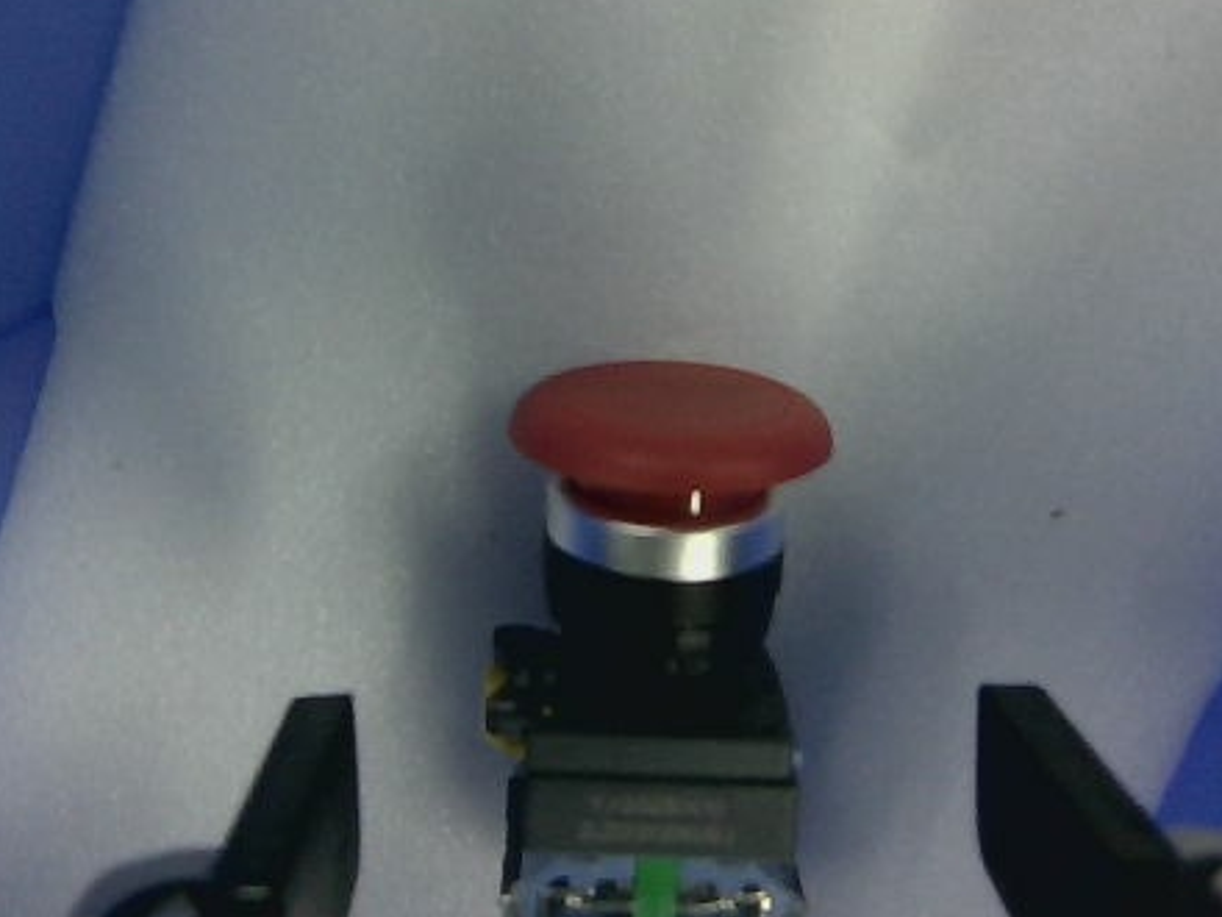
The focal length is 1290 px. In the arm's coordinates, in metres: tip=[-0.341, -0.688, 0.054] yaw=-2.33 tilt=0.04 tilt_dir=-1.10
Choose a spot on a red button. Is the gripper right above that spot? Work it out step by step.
Red button: pixel (673, 432)
Spot straight below the gripper: (661, 740)
Gap right in the picture ≈ 0.002 m
Gap up in the picture ≈ 0.039 m
Picture right, in the arm's axes = (cos(yaw), sin(yaw)) = (cos(-2.33), sin(-2.33)) = (-0.688, -0.725)
Picture up, in the arm's axes = (-sin(yaw), cos(yaw)) = (0.725, -0.688)
Move = gap right · picture right + gap up · picture up = 0.002 · (-0.688, -0.725) + 0.039 · (0.725, -0.688) = (0.027, -0.028) m
Goal = tip + move = (-0.341, -0.688) + (0.027, -0.028) = (-0.314, -0.716) m
Distance to move = √(0.027² + (-0.028)²) = 0.039 m
Lined up (within 0.02 m)? 0.039 ≥ 0.02, so no
